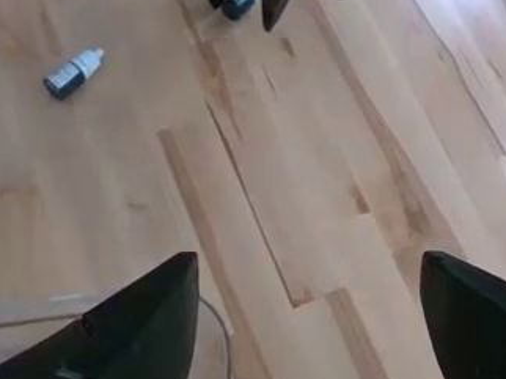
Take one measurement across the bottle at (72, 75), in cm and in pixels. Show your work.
Physical size ≈ 4.9 cm
Edge pixels: (49, 92), (103, 54)
Apparent size = √((103 − 49)² + (92 − 54)²) = 66 px
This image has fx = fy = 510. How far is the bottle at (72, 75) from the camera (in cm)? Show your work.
Depth = focal length × physical size / apparent size = 510 × 4.9 / 66 = 37.9 cm
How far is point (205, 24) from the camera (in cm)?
41.8
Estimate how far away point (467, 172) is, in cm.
42.9
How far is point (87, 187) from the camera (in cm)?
35.2
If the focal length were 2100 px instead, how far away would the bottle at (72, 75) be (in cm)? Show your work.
Depth = focal length × physical size / apparent size = 2100 × 4.9 / 66 = 155.9 cm
